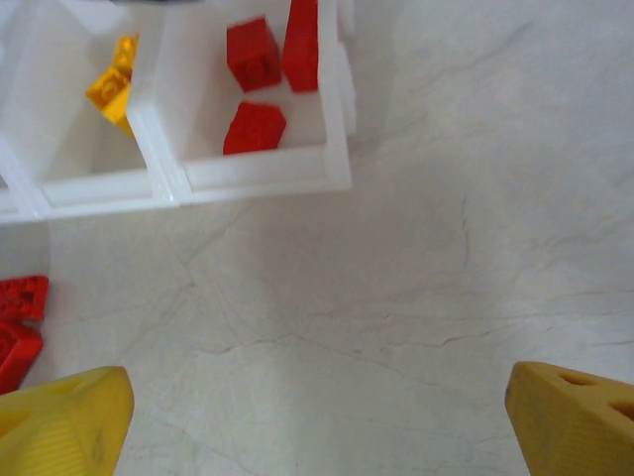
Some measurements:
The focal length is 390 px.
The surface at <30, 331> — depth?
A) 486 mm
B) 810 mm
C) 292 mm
C
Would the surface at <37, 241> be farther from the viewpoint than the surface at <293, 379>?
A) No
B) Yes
B
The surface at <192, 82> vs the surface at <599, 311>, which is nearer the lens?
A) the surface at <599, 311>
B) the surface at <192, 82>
A
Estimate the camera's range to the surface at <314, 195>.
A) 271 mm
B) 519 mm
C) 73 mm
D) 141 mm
A
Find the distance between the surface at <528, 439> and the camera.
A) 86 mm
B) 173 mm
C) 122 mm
A
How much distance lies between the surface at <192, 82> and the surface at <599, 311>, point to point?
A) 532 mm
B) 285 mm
B
